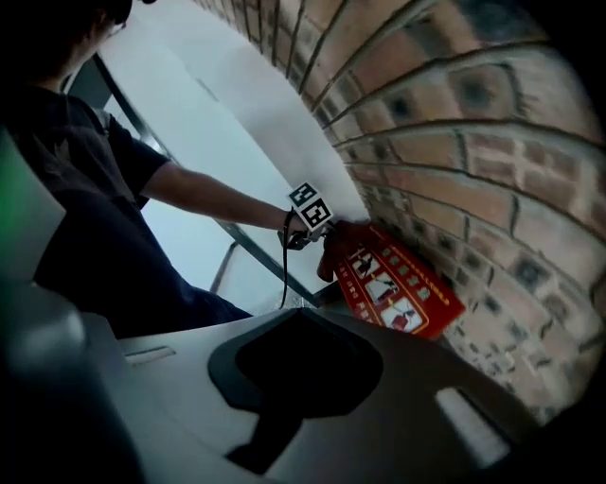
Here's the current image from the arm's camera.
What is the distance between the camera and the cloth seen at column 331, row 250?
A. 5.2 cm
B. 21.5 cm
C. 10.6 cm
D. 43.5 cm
D.
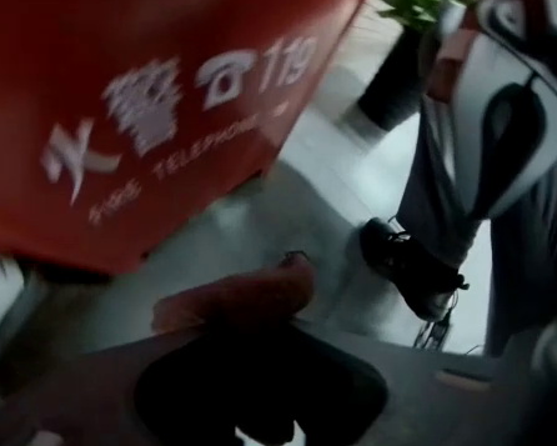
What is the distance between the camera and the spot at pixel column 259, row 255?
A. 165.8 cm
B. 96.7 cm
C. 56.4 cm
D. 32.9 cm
D.
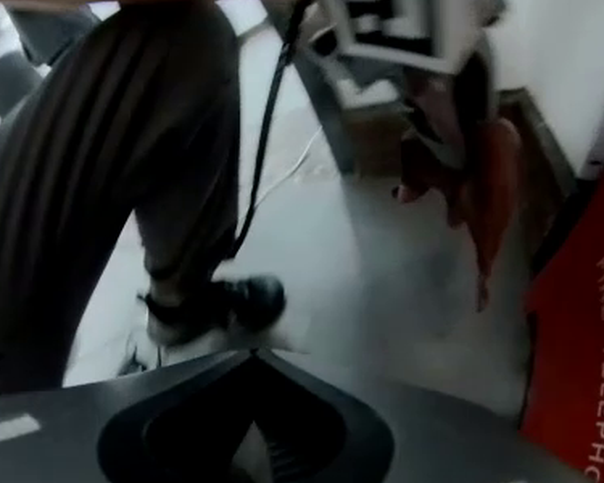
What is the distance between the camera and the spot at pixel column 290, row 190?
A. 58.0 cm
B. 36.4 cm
A.
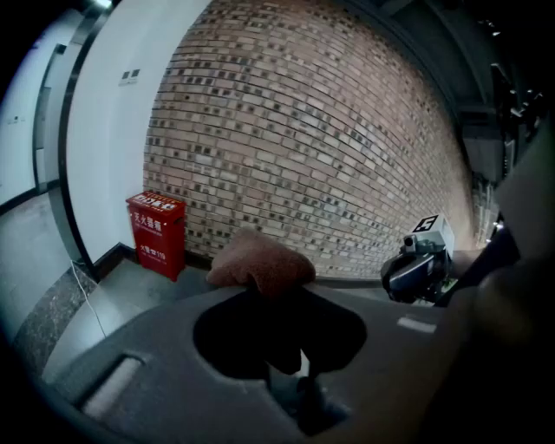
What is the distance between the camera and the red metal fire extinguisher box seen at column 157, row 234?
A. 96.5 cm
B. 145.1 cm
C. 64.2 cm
C.
